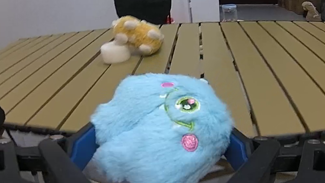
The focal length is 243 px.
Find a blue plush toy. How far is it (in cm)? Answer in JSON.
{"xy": [159, 130], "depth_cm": 11.3}
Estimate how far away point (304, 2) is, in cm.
271.5
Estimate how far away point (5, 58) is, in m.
0.634
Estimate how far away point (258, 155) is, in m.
0.079
